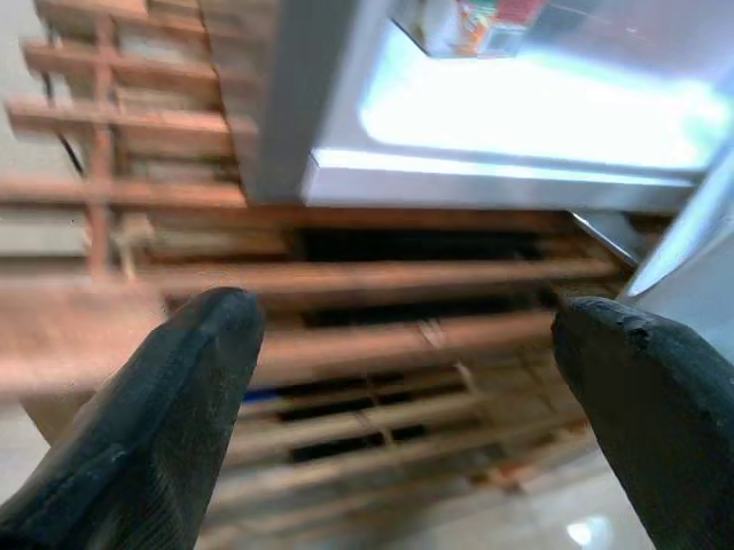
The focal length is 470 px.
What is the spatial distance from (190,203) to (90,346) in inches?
3.03

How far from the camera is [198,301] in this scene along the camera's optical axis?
0.277 feet

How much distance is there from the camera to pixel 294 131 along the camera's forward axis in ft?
0.565

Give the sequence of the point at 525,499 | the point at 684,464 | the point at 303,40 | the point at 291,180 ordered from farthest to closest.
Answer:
the point at 525,499 → the point at 291,180 → the point at 303,40 → the point at 684,464

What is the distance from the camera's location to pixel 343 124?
0.180m

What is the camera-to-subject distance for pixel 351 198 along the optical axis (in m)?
0.206

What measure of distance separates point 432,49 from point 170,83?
0.154 meters

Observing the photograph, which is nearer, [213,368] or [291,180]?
[213,368]

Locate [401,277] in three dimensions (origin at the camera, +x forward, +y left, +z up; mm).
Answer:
(204, -15, -4)

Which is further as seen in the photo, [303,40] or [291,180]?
[291,180]

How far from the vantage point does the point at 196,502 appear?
0.073 metres

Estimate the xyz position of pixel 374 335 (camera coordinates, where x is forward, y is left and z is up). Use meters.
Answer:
(0.192, -0.003, -0.028)

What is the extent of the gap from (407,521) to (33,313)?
0.829 m

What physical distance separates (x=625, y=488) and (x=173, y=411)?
0.252 ft

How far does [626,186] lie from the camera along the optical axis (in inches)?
11.09

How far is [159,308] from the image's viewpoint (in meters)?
0.160

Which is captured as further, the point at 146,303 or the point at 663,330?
the point at 146,303

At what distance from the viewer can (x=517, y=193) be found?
250 mm

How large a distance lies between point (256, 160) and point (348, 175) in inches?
1.52

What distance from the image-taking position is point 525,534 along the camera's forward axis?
854 millimetres

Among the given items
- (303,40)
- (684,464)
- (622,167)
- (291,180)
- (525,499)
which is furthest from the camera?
(525,499)

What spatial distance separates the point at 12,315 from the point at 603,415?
0.525 ft

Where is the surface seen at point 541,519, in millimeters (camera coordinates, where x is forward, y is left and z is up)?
(877, -333, -479)
